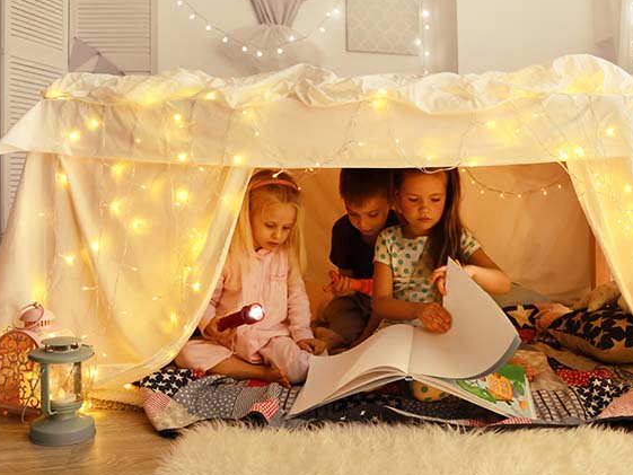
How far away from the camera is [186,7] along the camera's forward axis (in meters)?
3.99

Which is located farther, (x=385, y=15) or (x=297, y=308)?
(x=385, y=15)

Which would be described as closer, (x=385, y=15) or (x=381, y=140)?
(x=381, y=140)

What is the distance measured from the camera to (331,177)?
2233 millimetres

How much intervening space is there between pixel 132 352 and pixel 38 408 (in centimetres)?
22

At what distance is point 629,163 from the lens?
1.50m

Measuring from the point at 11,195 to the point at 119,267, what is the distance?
236cm

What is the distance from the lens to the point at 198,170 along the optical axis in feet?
5.08

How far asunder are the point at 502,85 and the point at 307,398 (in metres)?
0.76

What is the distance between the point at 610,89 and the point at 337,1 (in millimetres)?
2955

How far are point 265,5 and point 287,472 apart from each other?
3406 mm

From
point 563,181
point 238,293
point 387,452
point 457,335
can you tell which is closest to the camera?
point 387,452

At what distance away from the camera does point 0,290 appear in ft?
5.10

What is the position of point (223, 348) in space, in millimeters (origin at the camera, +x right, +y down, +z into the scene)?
(-212, 255, 1643)

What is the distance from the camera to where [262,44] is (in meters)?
3.98

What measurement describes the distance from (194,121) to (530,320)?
1.11 meters

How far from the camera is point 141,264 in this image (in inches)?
62.1

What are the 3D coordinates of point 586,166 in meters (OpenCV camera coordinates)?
(0.60, -0.16, 1.51)

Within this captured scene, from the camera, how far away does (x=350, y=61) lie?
418 centimetres

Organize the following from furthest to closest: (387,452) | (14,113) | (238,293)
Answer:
(14,113), (238,293), (387,452)

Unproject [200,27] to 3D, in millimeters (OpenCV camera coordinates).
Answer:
(-656, -1190, 4002)

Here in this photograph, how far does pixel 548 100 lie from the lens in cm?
145

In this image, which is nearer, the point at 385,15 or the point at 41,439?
the point at 41,439
